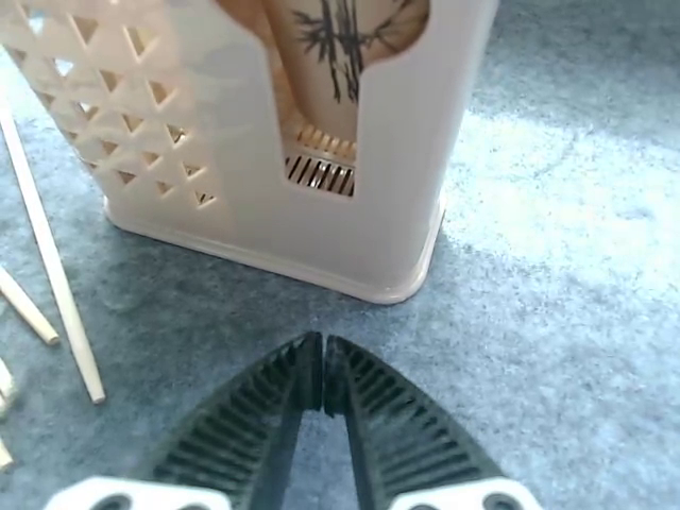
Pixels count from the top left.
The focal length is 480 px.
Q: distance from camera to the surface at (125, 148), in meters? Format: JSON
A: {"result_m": 0.161}
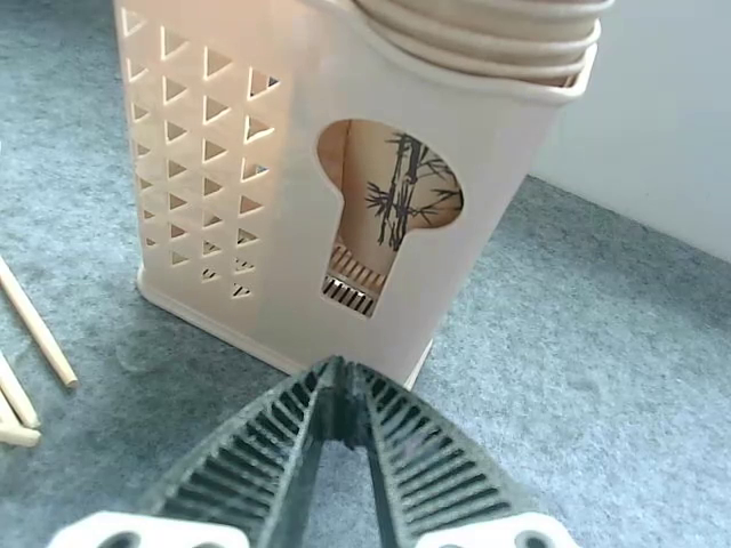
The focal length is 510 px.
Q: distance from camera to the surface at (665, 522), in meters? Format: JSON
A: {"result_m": 0.233}
